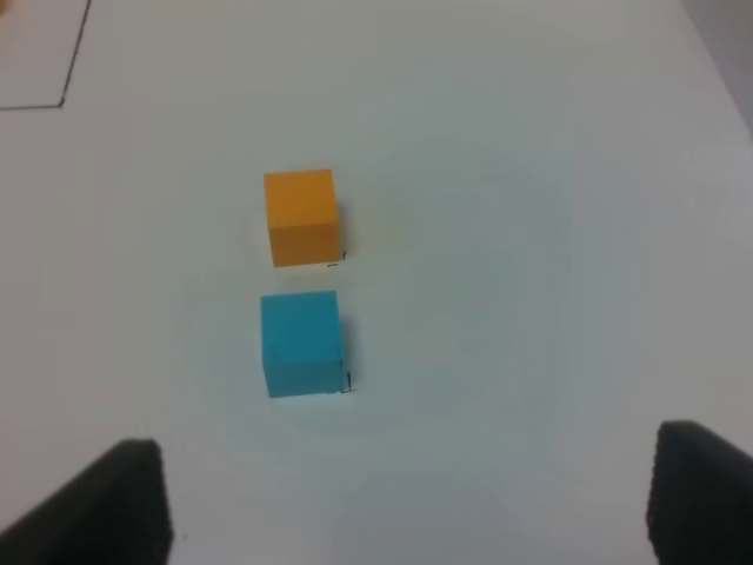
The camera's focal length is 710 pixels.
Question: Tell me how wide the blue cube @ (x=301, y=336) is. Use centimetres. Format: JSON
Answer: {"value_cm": 3.9}

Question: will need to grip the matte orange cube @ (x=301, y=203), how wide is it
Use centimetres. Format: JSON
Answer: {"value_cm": 3.9}

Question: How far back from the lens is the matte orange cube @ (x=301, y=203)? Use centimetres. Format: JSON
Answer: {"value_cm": 40.2}

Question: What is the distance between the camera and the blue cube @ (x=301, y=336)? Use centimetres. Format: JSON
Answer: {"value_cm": 35.7}

